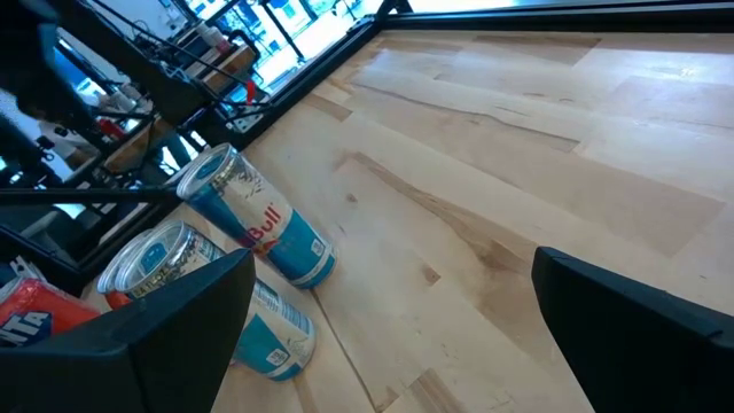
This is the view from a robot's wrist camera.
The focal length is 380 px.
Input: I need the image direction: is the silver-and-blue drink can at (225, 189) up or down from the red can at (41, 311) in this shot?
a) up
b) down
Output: a)
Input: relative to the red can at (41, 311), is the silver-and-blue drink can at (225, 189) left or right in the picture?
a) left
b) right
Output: b)
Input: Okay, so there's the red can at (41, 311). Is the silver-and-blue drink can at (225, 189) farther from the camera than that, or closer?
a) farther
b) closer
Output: b)
